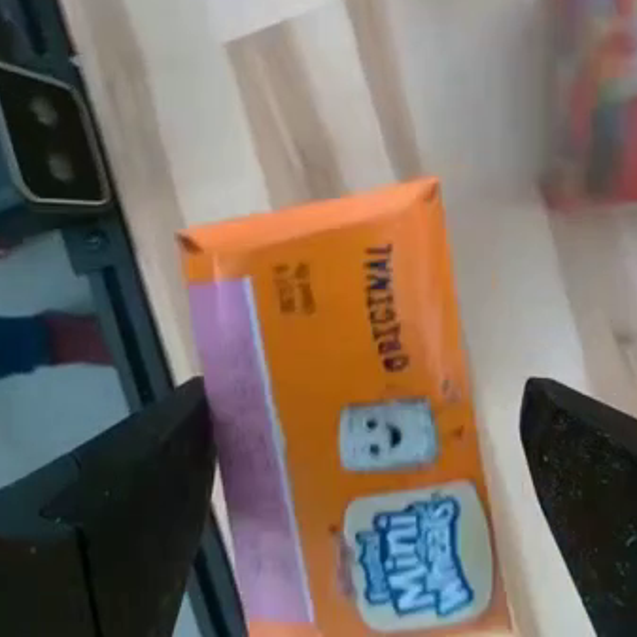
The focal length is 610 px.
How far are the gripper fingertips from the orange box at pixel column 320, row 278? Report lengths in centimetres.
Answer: About 3.3 centimetres.
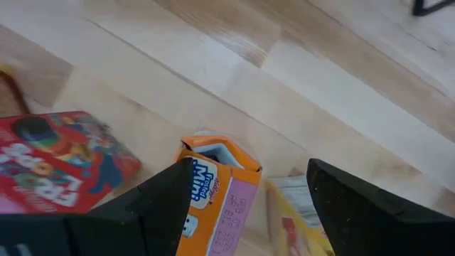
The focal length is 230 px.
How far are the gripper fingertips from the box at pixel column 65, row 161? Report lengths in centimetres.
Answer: About 11.5 centimetres.
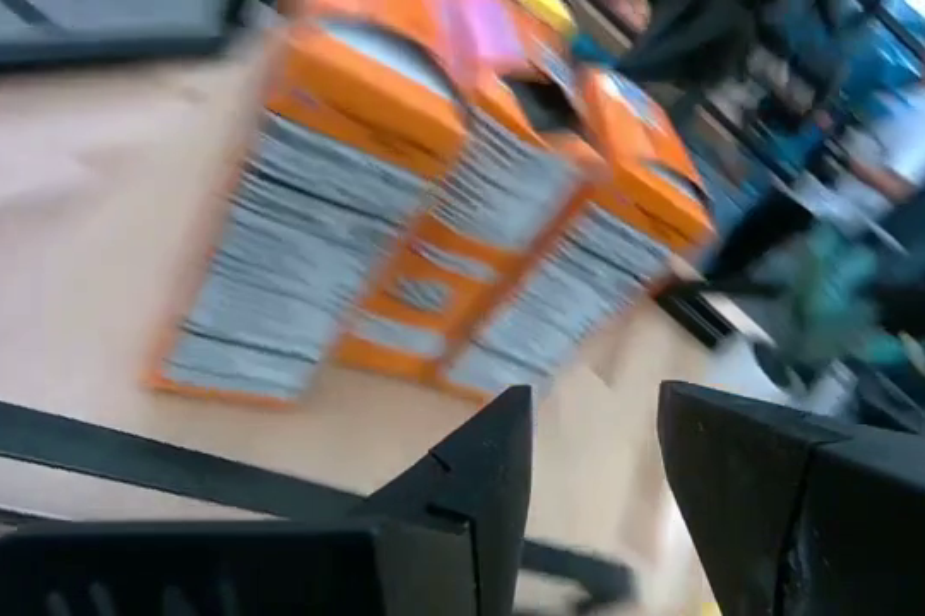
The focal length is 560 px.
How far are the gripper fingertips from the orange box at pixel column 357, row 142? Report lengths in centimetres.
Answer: About 7.2 centimetres.
